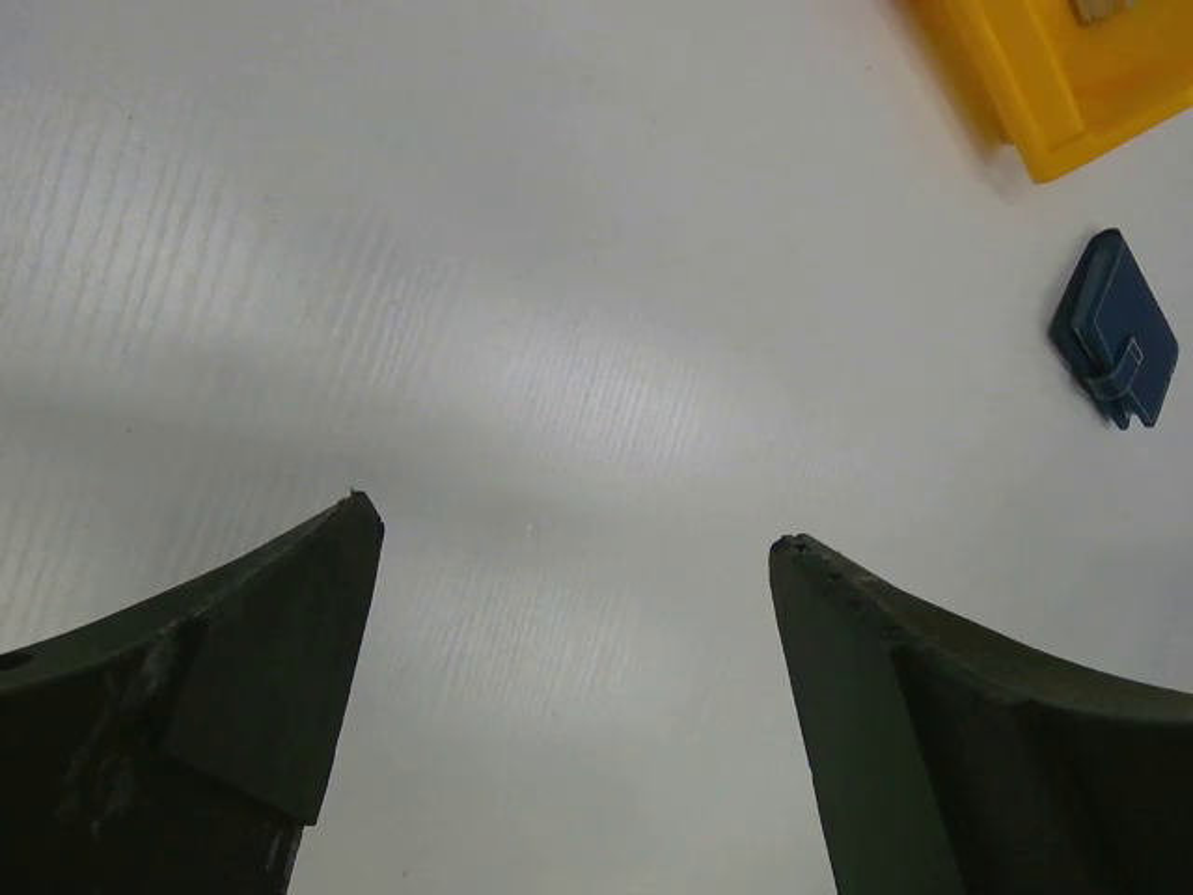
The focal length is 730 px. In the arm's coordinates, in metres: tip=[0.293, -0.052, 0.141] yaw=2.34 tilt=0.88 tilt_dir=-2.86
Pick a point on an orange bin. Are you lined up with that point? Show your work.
Orange bin: pixel (1067, 101)
Spot straight below the gripper: (408, 472)
Error right in the picture ≈ 0.296 m
Error up in the picture ≈ 0.159 m
Picture right, in the arm's axes = (cos(yaw), sin(yaw)) = (cos(2.34), sin(2.34)) = (-0.696, 0.718)
Picture up, in the arm's axes = (-sin(yaw), cos(yaw)) = (-0.718, -0.696)
Move = error right × picture right + error up × picture up = 0.296 × (-0.696, 0.718) + 0.159 × (-0.718, -0.696) = (-0.320, 0.102) m
Goal = tip + move = (0.293, -0.052) + (-0.320, 0.102) = (-0.027, 0.050) m
Distance to move = √((-0.320)² + 0.102²) = 0.336 m
Lined up (within 0.02 m)? 0.336 ≥ 0.02, so no
